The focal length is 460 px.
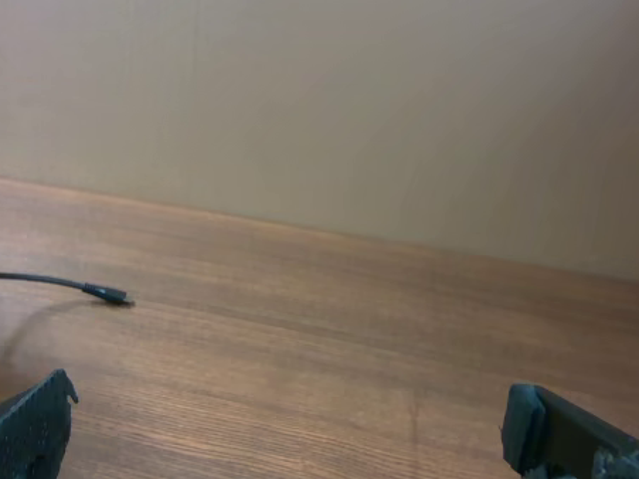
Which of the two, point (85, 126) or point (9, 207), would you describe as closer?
point (9, 207)

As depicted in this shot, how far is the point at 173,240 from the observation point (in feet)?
1.792

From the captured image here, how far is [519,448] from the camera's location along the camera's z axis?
0.319 ft

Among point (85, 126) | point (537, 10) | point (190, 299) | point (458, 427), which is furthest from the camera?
point (85, 126)

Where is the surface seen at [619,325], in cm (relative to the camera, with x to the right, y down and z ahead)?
(32.8, 9.4, 51.8)

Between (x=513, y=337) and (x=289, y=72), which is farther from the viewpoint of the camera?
(x=289, y=72)

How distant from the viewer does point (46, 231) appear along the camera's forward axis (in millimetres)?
522

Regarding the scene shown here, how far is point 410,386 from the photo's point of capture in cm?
38.0

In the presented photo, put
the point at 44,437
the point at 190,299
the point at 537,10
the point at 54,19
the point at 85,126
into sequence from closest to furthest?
the point at 44,437, the point at 190,299, the point at 537,10, the point at 54,19, the point at 85,126

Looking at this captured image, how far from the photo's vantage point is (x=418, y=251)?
620 mm

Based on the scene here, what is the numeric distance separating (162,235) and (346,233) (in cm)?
24.4

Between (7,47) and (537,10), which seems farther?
(7,47)

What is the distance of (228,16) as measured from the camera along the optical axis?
536 mm

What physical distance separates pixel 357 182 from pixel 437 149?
106 mm

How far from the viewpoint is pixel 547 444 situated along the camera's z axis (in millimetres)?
86

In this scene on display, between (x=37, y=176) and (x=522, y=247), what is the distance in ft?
2.253

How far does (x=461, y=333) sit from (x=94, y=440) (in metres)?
0.333

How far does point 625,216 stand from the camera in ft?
1.952

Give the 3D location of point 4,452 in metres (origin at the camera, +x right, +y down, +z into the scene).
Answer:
(-0.051, 0.035, 0.071)

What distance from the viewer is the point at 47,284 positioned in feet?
1.416

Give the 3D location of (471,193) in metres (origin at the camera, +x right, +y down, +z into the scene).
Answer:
(0.194, -0.059, 0.600)

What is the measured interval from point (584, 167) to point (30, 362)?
24.40 inches

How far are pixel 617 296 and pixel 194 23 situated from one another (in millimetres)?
614
